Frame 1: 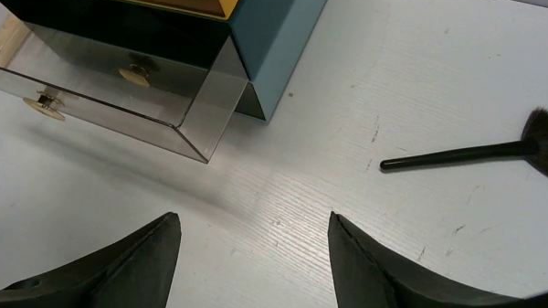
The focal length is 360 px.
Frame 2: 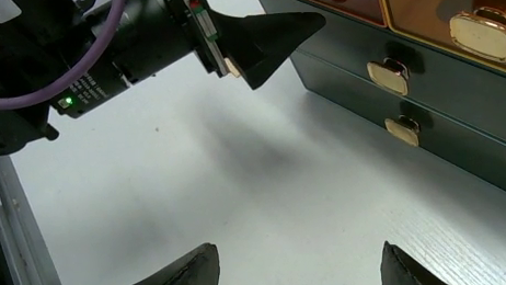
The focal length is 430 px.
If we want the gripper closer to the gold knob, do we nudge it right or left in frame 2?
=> Right
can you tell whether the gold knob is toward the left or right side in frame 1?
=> Left
